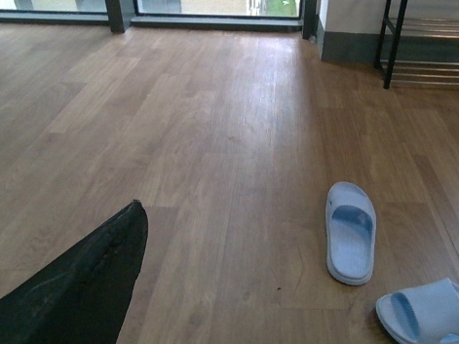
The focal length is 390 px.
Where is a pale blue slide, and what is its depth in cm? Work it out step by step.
Location: (350, 212)
Opposite edges: (326, 233), (375, 233)
Apparent span = 375 - 326 = 49 px
Actual span ≈ 8.8 cm
Distance from the camera = focal length · actual span / apparent span = 390 · 8.8 / 49 = 70.0 cm
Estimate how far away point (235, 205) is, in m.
0.810
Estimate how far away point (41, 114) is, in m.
1.122
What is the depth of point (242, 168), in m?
0.915
